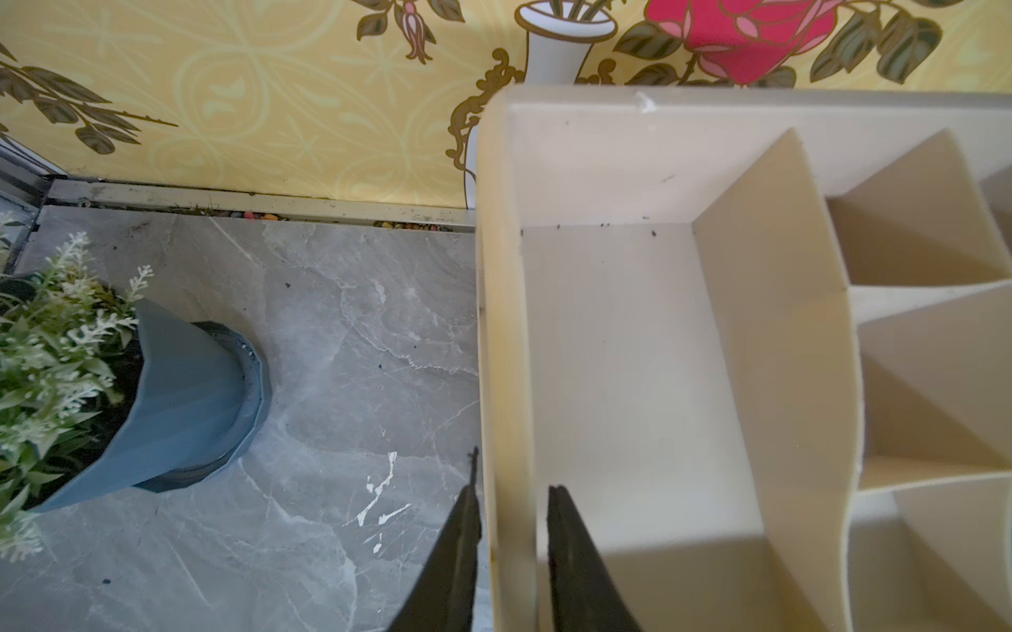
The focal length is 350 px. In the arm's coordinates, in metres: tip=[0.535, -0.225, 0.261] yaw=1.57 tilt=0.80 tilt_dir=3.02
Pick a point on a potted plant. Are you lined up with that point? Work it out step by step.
Potted plant: at (135, 396)
Spot straight below the gripper: (509, 506)
Error right in the picture ≈ -0.208 m
Error up in the picture ≈ 0.038 m
Picture right, in the arm's axes = (cos(yaw), sin(yaw)) = (cos(1.57), sin(1.57)) = (0.001, 1.000)
Picture up, in the arm's axes = (-sin(yaw), cos(yaw)) = (-1.000, 0.001)
Move = error right · picture right + error up · picture up = -0.208 · (0.001, 1.000) + 0.038 · (-1.000, 0.001) = (-0.038, -0.208) m
Goal = tip + move = (0.535, -0.225) + (-0.038, -0.208) = (0.497, -0.433) m
Distance to move = √((-0.038)² + (-0.208)²) = 0.211 m
Lined up (within 0.02 m)? 0.211 ≥ 0.02, so no
